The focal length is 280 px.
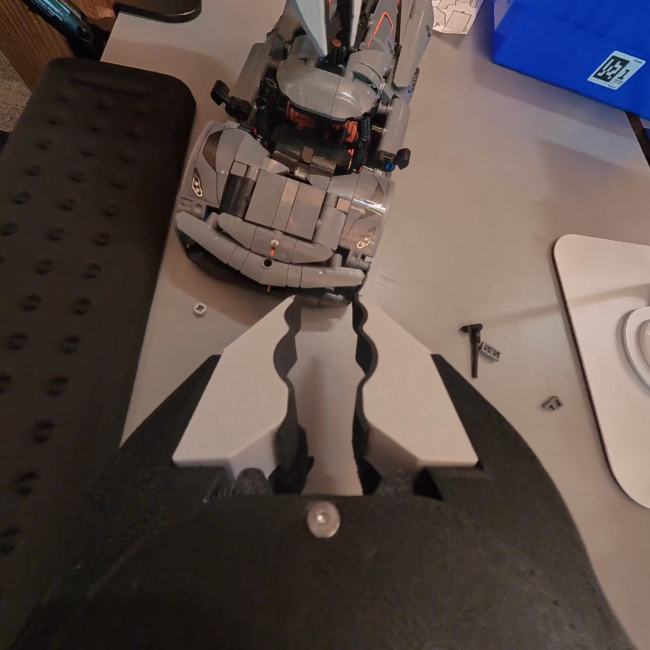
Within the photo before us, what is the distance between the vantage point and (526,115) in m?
0.32

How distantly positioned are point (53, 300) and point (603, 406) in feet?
1.23

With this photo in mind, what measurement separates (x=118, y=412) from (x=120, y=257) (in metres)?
0.09

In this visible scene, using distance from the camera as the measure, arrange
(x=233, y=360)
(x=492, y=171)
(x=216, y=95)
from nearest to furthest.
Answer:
1. (x=233, y=360)
2. (x=216, y=95)
3. (x=492, y=171)

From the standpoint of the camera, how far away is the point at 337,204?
16.8 centimetres

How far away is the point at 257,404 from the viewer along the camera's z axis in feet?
0.25

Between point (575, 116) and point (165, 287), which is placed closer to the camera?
point (165, 287)

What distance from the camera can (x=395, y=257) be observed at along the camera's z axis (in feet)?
0.75

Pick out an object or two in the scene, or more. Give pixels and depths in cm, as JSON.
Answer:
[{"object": "black mat", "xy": [82, 243], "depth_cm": 16.6}, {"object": "grey Lego car", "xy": [292, 207], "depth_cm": 16.4}, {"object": "blue bin", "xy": [571, 33], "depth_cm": 29.8}]

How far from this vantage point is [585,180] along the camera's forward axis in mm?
300

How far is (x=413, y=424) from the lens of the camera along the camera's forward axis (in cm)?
7.1

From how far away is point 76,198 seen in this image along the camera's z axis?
0.17m

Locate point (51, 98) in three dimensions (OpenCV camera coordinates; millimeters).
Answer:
(-186, -155, 192)

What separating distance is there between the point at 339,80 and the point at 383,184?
0.216 ft

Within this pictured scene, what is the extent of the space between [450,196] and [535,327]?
0.451 feet

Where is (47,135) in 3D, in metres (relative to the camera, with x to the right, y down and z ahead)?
(-0.180, -0.123, 0.183)

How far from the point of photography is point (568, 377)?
221 millimetres

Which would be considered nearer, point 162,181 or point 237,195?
point 237,195
